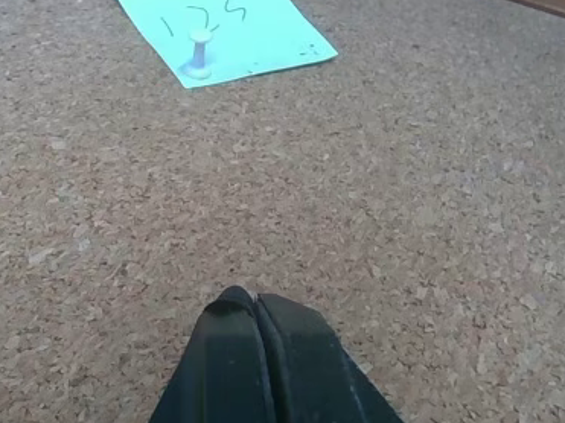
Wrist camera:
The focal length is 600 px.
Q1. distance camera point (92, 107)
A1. 15.2 centimeters

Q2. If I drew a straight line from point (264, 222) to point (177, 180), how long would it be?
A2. 2.3 centimeters

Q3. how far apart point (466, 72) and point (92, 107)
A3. 11.5 centimeters

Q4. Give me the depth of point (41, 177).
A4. 12.9 centimeters

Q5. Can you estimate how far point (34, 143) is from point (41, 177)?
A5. 1.3 centimeters

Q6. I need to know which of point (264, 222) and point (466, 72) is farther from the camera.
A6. Point (466, 72)

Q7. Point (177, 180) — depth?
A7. 13.6 centimeters

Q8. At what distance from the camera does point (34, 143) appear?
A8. 13.7 centimeters

